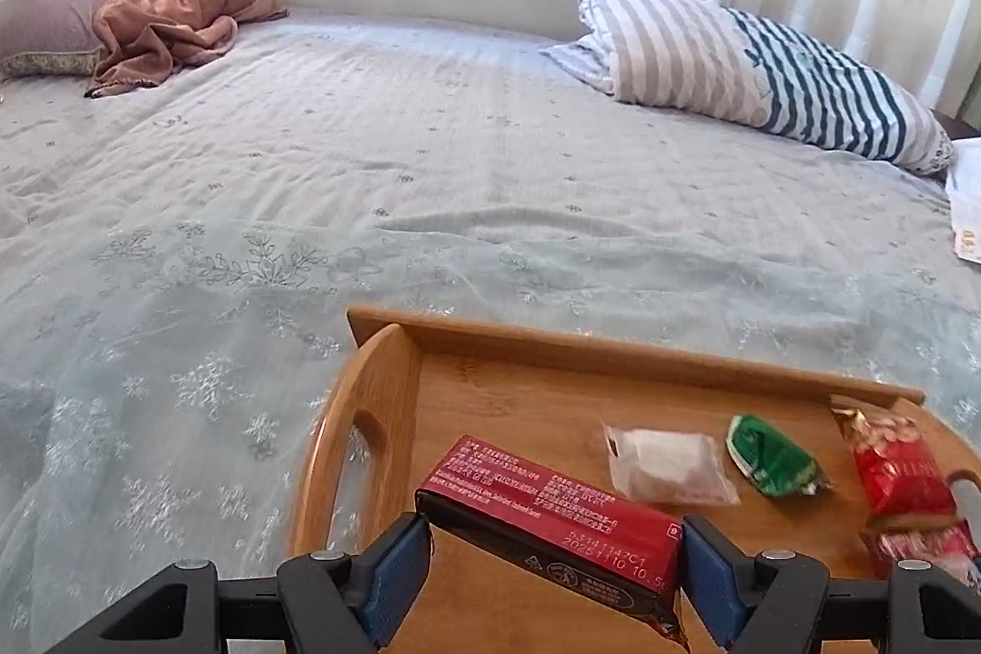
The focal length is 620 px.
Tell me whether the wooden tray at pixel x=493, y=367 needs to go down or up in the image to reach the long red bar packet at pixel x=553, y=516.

down

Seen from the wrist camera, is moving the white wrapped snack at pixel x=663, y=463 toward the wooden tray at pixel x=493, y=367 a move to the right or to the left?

left

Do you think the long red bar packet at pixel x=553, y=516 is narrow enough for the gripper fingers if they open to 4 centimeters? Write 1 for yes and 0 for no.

1

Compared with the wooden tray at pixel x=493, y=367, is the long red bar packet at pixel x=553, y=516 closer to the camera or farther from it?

closer

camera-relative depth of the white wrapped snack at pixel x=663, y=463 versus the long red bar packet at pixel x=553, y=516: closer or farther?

farther

